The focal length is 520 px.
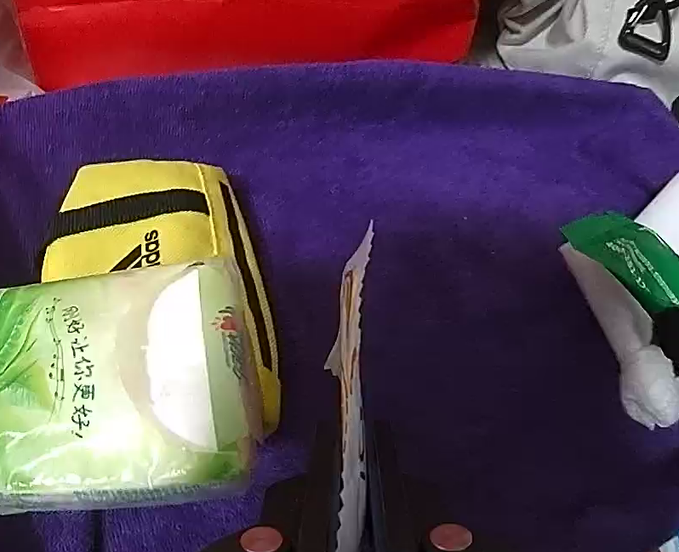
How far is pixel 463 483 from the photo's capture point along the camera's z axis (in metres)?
0.162

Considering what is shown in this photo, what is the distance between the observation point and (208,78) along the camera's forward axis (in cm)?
19.7

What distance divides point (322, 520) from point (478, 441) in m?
0.107

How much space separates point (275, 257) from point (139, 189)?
0.056m

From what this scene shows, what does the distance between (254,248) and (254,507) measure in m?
0.093

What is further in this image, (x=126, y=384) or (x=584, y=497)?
(x=584, y=497)

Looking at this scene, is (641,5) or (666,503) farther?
(641,5)

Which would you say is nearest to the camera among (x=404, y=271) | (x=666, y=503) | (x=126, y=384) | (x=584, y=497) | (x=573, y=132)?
(x=126, y=384)

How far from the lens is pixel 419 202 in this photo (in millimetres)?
221

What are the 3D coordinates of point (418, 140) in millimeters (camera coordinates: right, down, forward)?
(37, -64, 237)

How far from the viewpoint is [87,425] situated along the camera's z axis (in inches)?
3.63

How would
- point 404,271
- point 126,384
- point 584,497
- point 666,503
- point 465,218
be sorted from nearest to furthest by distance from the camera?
point 126,384
point 666,503
point 584,497
point 404,271
point 465,218

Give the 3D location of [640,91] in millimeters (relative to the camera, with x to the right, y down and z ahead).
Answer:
(166, -105, 242)

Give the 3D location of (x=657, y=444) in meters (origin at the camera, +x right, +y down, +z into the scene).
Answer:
(0.130, 0.067, 0.176)

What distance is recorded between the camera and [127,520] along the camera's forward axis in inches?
5.36

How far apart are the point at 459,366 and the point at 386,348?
28 mm

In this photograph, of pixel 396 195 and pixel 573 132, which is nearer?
pixel 396 195

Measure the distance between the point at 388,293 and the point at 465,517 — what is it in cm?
8.6

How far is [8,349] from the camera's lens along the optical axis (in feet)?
0.332

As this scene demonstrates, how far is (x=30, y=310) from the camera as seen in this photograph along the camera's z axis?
0.109 metres

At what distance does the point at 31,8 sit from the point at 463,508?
0.905 ft

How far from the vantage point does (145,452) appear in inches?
3.63

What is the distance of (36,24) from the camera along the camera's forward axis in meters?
0.196
